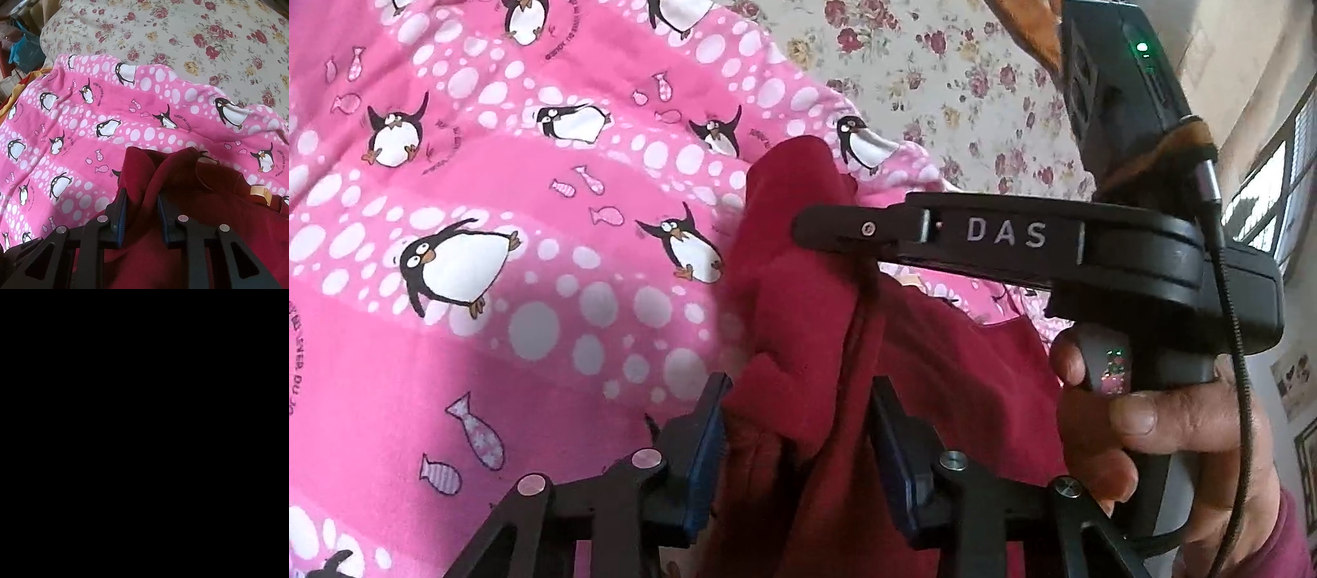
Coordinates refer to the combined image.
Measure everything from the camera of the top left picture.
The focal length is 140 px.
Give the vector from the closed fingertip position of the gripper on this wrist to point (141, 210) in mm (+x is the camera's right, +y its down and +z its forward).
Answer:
(2, 2, -27)

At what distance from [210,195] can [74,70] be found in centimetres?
38.2

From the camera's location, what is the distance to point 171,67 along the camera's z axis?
211 mm

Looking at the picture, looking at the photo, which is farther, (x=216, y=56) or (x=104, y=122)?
(x=104, y=122)

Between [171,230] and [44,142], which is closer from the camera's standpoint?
[171,230]

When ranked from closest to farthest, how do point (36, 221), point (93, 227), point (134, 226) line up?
point (93, 227)
point (134, 226)
point (36, 221)

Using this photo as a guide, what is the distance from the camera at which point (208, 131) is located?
203mm

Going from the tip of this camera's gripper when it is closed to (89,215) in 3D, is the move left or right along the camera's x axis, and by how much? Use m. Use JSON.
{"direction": "left", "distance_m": 0.072}

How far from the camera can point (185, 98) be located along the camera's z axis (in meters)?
0.191

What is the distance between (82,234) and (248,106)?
226mm

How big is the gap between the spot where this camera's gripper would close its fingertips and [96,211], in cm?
8.5

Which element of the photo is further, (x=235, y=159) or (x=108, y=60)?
(x=108, y=60)

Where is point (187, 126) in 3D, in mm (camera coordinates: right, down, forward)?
(71, -32, 221)

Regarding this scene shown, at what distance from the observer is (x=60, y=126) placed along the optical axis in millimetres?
272

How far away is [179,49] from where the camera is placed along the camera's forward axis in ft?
0.625

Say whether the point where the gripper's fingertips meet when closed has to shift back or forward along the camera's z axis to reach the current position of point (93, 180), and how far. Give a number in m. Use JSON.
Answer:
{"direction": "forward", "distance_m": 0.069}

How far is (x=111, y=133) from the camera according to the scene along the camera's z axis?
0.256m

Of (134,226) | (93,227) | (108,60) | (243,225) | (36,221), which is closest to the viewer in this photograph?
(93,227)

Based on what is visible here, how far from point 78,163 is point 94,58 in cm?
22.8

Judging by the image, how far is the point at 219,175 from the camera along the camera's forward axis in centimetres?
17.1

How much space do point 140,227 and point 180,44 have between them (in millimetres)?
266

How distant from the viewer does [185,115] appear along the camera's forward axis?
0.210m

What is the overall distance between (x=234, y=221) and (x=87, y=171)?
8.77 inches

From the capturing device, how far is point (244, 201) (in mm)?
140

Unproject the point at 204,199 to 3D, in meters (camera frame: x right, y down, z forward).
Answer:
(0.075, 0.065, 0.147)

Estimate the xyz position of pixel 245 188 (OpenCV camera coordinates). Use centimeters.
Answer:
(15.0, 6.0, 15.3)

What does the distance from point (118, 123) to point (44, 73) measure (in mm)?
324
